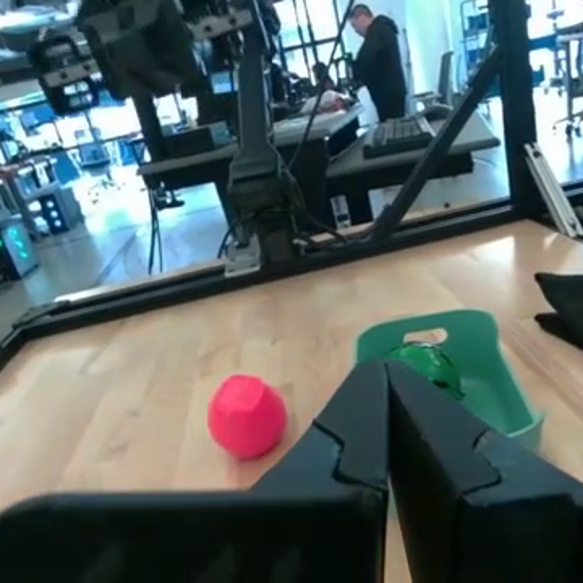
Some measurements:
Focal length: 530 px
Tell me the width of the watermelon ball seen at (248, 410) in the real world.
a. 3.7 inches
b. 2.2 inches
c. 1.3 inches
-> b
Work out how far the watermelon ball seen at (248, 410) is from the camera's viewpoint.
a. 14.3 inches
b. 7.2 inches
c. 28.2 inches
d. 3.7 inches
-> a
